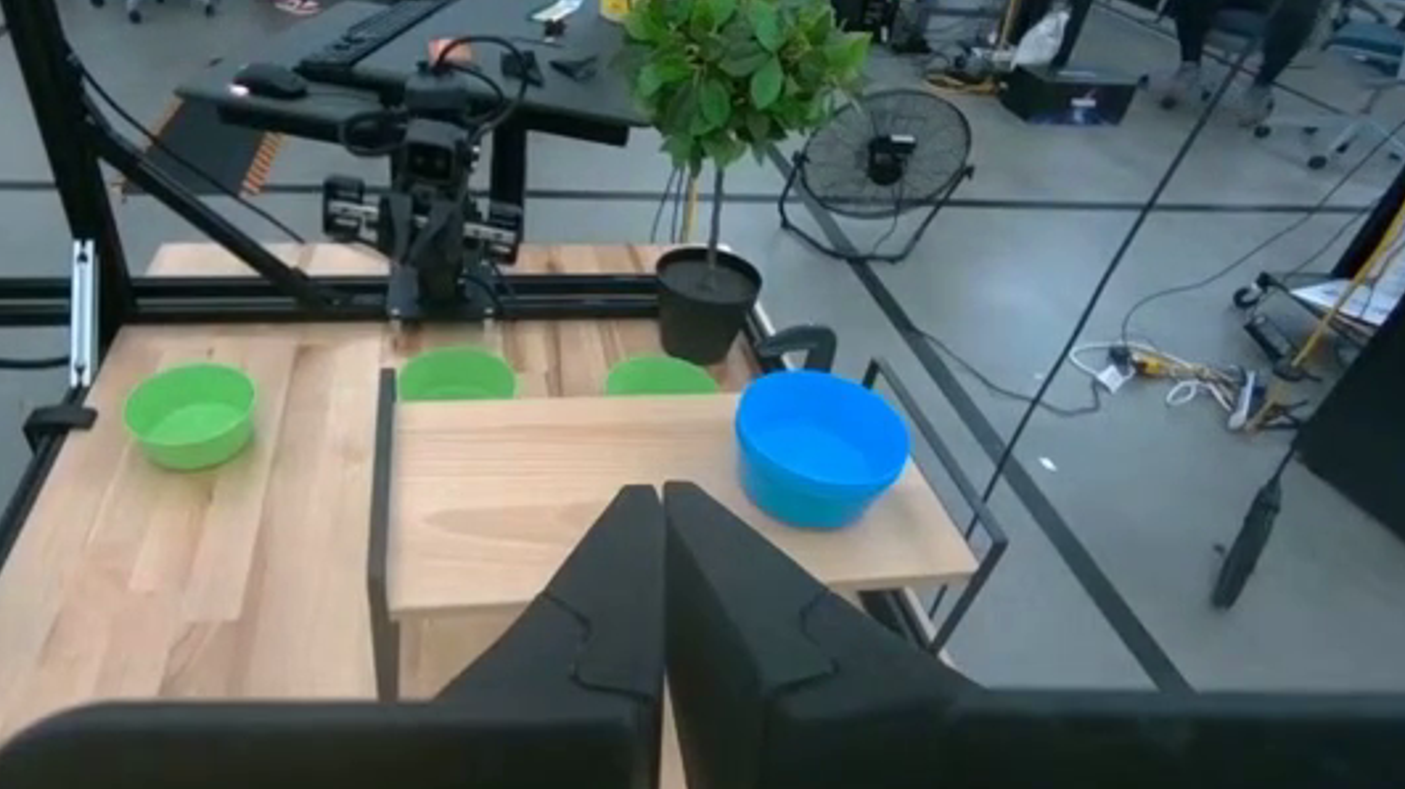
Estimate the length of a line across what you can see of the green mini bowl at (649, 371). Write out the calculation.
Actual size ≈ 10.7 cm
Opposite edges: (609, 376), (709, 373)
Size in the image = √((709 − 609)² + (376 − 373)²) = 100 px
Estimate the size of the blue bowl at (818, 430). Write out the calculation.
Actual size ≈ 11.6 cm
Opposite edges: (742, 450), (908, 450)
Size in the image = 908 − 742 = 166 px
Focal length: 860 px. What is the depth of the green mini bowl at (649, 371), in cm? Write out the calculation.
Distance from the camera = focal length × actual size ÷ size in the image = 860 × 10.7 ÷ 100 = 92.0 cm
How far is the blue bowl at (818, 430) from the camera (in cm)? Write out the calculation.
Distance from the camera = focal length × actual size ÷ size in the image = 860 × 11.6 ÷ 166 = 60.1 cm
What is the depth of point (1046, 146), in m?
3.90
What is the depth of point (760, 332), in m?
1.01
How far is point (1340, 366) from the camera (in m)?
2.42
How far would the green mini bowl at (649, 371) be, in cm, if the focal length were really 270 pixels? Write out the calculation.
Distance from the camera = focal length × actual size ÷ size in the image = 270 × 10.7 ÷ 100 = 28.9 cm
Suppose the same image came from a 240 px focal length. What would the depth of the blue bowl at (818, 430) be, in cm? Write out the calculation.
Distance from the camera = focal length × actual size ÷ size in the image = 240 × 11.6 ÷ 166 = 16.8 cm
